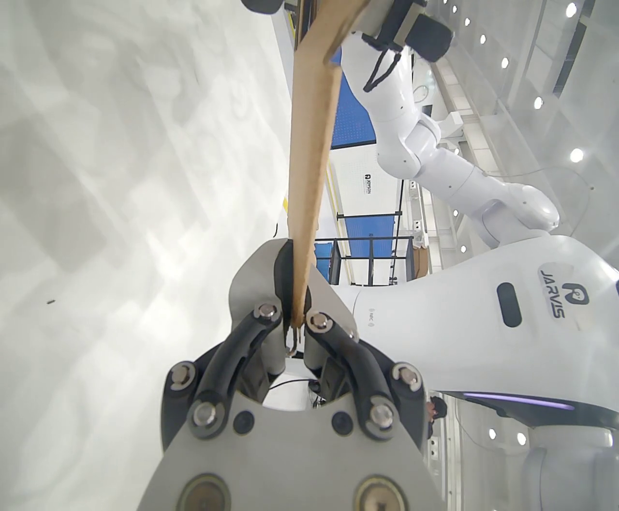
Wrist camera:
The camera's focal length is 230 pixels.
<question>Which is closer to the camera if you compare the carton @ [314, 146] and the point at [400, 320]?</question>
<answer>The carton @ [314, 146].</answer>
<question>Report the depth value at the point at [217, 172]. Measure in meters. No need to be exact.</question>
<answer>0.31m.</answer>
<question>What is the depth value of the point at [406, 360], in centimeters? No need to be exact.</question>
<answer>43cm.</answer>
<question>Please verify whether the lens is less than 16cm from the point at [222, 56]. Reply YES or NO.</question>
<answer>NO.</answer>
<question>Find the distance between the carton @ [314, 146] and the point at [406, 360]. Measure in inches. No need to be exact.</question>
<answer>19in.</answer>
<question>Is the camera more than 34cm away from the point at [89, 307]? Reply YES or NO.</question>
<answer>NO.</answer>
